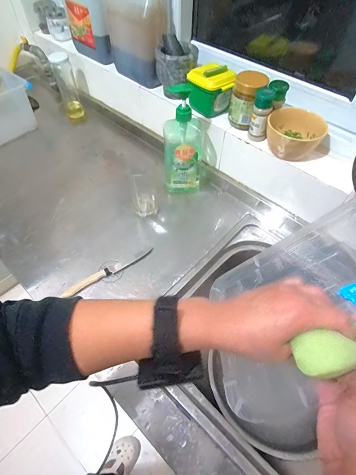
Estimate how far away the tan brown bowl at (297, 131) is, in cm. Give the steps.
Edge pixels: (266, 133), (328, 133)
Real size ~ 12.9 cm
Apparent size = 328 - 266 = 62 px
Focal length ~ 280 px
Distance = focal length * real size / apparent size = 280 * 12.9 / 62 = 58.3 cm
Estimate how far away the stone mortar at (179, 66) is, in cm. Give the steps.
Edge pixels: (174, 34), (174, 99)
Real size ~ 16.6 cm
Apparent size = 99 - 34 = 65 px
Distance = focal length * real size / apparent size = 280 * 16.6 / 65 = 71.5 cm
